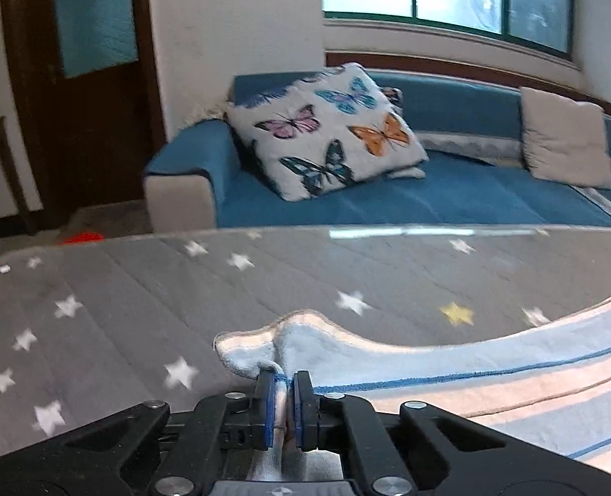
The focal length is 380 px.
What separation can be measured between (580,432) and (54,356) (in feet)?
1.213

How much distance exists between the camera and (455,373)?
0.191m

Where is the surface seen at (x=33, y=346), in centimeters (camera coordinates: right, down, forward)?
(-22.6, 7.6, 24.4)

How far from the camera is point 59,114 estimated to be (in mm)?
1698

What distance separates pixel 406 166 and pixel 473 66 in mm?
1049

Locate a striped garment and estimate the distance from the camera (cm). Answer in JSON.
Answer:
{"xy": [506, 378], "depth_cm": 18.8}

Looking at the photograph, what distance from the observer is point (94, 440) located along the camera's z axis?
74 mm

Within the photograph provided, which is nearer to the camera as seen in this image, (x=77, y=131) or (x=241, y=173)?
(x=241, y=173)

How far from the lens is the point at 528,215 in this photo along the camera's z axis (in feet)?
3.902

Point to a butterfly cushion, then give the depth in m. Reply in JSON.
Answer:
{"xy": [325, 127], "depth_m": 1.279}

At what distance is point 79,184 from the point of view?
74.72 inches

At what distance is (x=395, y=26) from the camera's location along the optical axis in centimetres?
195.8

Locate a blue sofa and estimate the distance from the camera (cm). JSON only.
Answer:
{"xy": [456, 187], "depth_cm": 133.8}

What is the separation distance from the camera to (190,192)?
98.1cm

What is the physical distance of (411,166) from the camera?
1361 millimetres

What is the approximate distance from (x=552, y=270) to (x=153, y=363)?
37.9cm

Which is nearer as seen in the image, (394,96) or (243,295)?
(243,295)

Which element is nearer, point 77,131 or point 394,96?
point 394,96

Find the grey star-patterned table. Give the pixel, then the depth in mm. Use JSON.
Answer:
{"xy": [105, 317], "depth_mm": 278}

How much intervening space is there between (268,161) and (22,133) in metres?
1.512

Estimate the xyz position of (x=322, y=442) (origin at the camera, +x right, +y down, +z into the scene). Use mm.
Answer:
(5, 56, 98)
